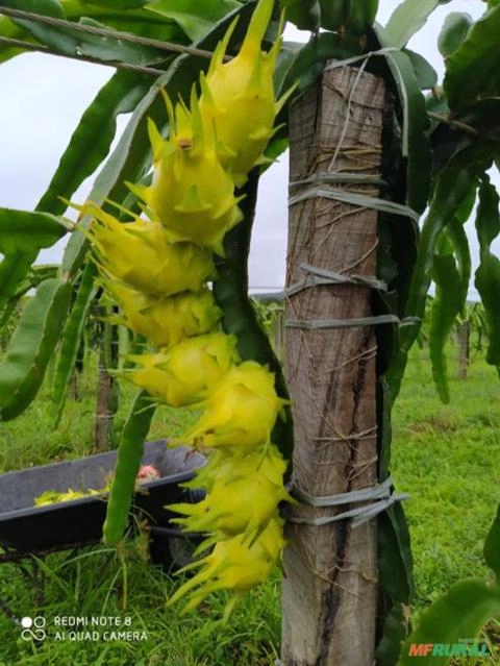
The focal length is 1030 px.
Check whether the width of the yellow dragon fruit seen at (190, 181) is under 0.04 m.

no

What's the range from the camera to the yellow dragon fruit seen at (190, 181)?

about 92.7 cm

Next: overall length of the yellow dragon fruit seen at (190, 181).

about 14.0 cm

